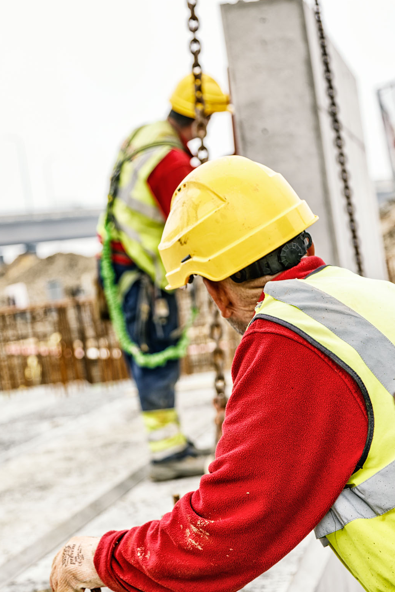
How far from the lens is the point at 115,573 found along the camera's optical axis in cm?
152

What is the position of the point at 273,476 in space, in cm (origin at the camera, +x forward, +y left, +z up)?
(133, -15, -36)

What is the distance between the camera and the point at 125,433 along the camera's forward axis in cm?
582

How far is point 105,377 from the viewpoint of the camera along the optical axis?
10308 millimetres

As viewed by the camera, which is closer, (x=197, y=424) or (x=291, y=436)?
(x=291, y=436)

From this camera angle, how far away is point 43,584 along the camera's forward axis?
3029 millimetres

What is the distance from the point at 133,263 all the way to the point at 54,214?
32865 mm

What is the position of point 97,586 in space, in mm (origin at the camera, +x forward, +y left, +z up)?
(1621, 242, -704)

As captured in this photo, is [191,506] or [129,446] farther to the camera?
[129,446]

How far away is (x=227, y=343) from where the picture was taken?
562 inches

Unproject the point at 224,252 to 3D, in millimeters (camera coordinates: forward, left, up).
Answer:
(1776, -72, 116)

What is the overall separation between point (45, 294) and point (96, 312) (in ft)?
118

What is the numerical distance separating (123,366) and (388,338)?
10291 mm

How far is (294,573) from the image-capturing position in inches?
110

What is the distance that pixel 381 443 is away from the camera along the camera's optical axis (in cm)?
137

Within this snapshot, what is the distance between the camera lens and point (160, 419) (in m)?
4.19

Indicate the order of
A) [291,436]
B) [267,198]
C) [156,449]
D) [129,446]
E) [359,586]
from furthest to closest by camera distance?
[129,446] → [156,449] → [359,586] → [267,198] → [291,436]

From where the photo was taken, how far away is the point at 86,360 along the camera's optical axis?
34.7ft

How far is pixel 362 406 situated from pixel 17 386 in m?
14.0

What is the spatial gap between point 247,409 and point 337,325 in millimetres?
266

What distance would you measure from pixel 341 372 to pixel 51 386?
9319 millimetres

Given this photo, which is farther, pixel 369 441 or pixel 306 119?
pixel 306 119

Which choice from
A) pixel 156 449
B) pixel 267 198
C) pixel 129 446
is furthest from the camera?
pixel 129 446
